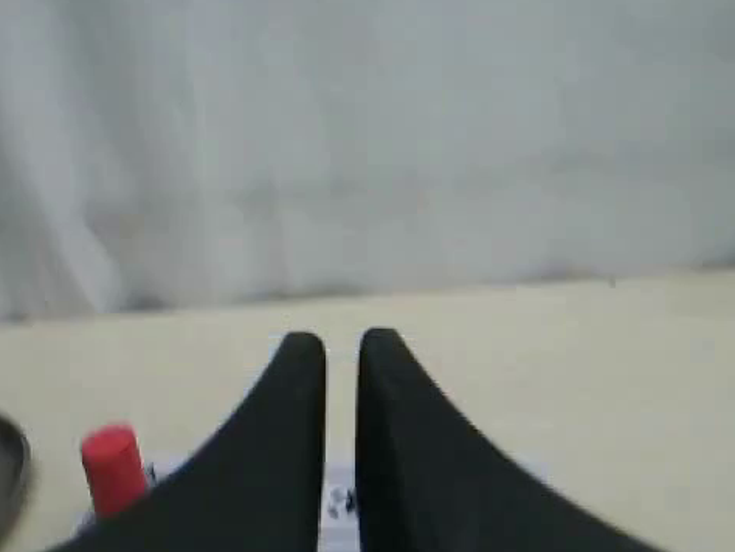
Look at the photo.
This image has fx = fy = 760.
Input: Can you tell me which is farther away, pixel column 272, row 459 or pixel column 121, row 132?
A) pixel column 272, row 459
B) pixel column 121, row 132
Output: B
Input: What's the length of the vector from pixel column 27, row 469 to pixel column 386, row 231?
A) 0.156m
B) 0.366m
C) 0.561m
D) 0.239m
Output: B
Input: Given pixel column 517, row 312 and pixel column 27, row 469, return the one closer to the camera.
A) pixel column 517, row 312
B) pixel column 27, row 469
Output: B
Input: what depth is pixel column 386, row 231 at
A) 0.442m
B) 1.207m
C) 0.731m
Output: C
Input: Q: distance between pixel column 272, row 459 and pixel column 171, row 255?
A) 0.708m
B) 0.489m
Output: A
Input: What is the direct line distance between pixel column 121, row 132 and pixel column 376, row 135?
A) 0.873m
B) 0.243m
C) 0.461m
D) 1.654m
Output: B
